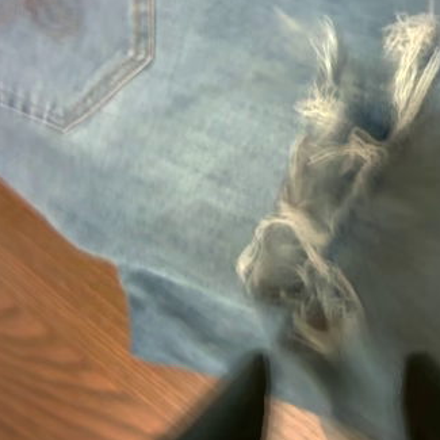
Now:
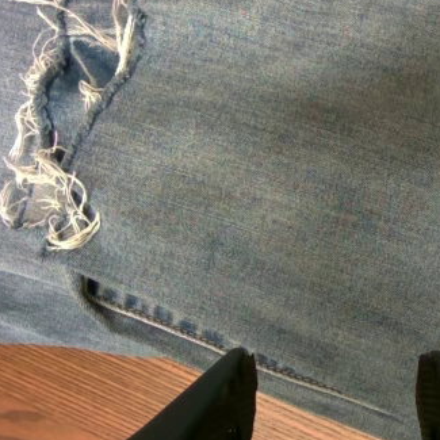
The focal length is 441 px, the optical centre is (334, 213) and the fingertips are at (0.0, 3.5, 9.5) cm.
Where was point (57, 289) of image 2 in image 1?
[254, 330]
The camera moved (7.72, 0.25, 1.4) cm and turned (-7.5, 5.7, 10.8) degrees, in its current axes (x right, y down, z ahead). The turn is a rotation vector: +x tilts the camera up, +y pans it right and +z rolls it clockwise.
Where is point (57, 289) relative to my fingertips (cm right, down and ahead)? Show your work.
In image 1: (254, 330)
Lens distortion: small
Corrected for the turn = (254, 330) rotated by (7.5, -5.7, -10.8) degrees = (229, 289)
Disparity in x = 229 - 57 = 172 px
Pixels from centre = 229 - 334 = -105 px
Depth = (focal length * move right - pixels from centre * move ahead) / disparity = (441 * 7.72 - (-105) * 1.4) / 172 = (3404.52 - (-147)) / 172 = 3551.52 / 172 = 20.6 cm
Right of the camera ~ -13.1 cm
Down from the camera ~ 3.6 cm
From the fingertips = (right, down, depth) - fingertips = (-13.1, 3.6, 20.6) - (0.0, 3.5, 9.5) = (-13.1, 0.1, 11.1) cm
Is that point where the fingertips would close? no
